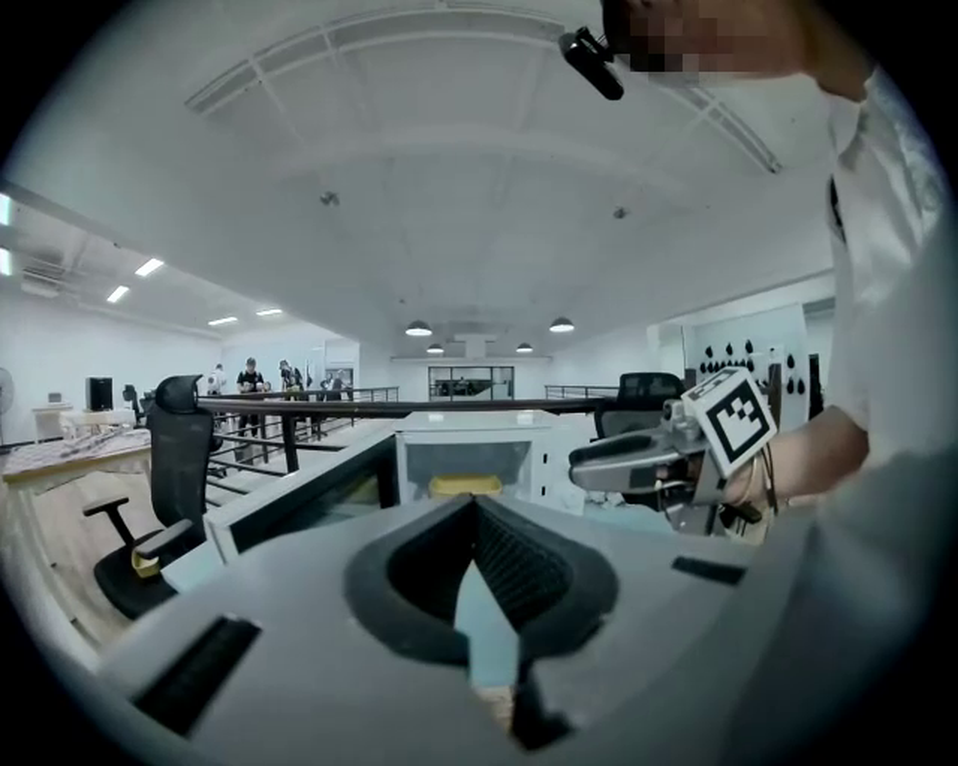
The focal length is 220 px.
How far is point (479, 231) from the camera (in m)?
3.083
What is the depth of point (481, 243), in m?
3.349
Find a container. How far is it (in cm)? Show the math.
Position in the image: (466, 486)
Endpoints: (430, 486), (502, 486)
Size in the image = 502 - 430 = 72 px
True size ≈ 18.5 cm
Depth = focal length × true size / size in the image = 220 × 18.5 / 72 = 56.5 cm
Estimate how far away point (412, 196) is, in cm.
231.1
